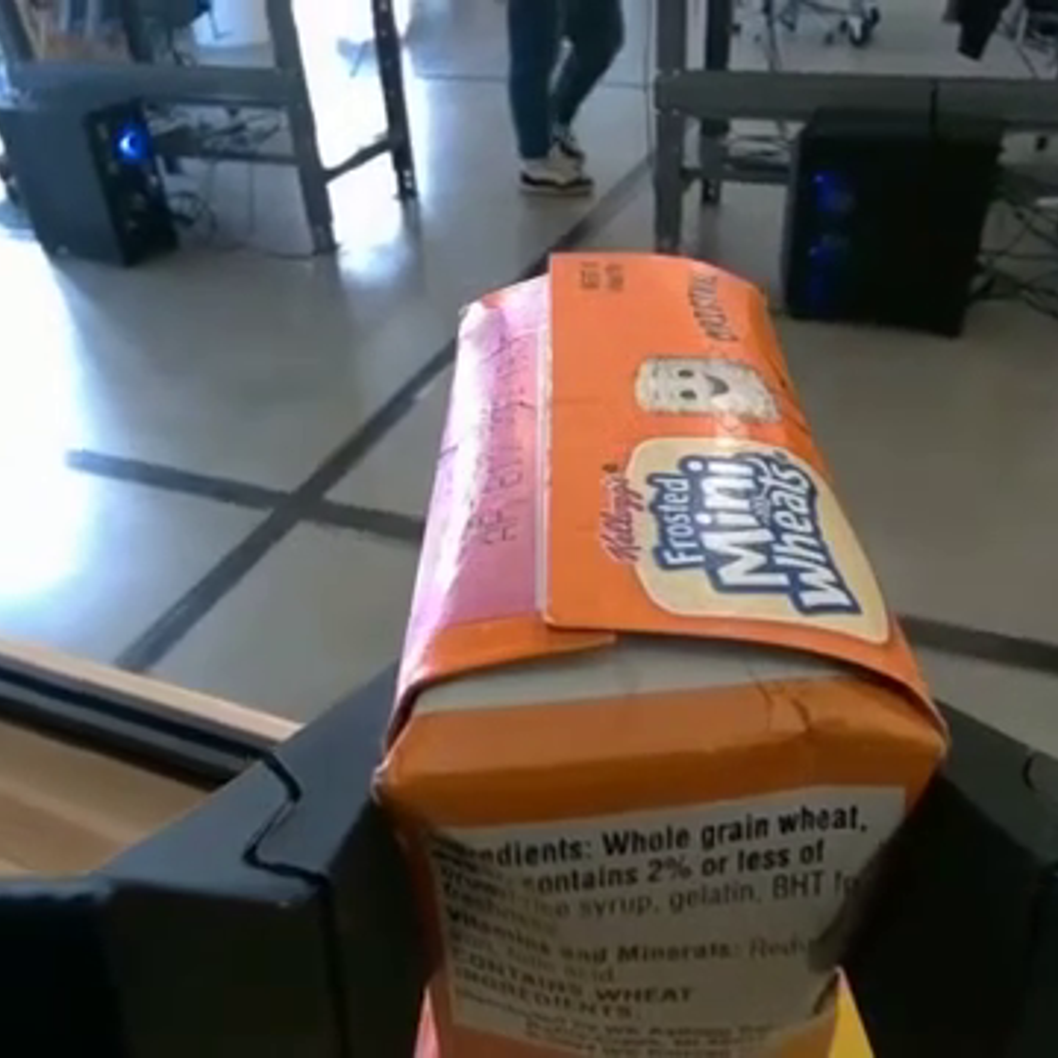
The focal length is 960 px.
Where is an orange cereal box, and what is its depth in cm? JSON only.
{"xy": [665, 733], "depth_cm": 6.6}
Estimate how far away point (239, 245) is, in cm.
320.9
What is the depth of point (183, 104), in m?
2.99
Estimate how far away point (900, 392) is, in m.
2.26
